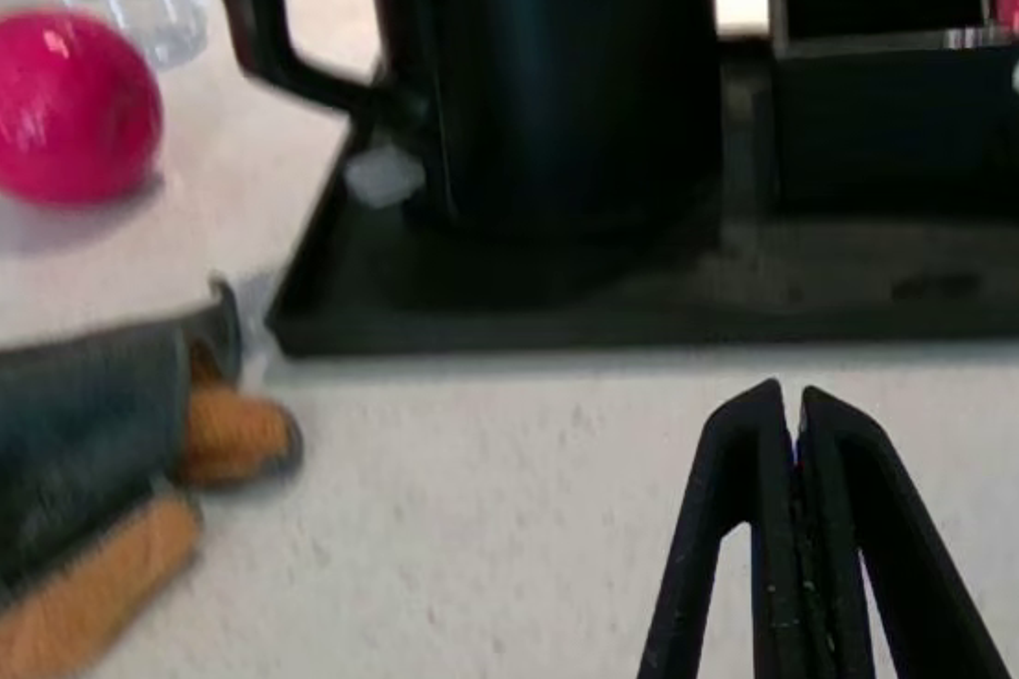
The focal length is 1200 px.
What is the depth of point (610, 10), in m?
0.41
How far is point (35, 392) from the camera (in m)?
0.34
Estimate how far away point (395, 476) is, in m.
0.38
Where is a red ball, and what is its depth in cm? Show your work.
Pixel: (50, 82)
Opposite edges: (54, 10), (54, 203)
Span in the image = 203 − 10 = 193 px
Physical span ≈ 7.5 cm
Distance = focal length × physical span ÷ span in the image = 1200 × 7.5 ÷ 193 = 46.6 cm
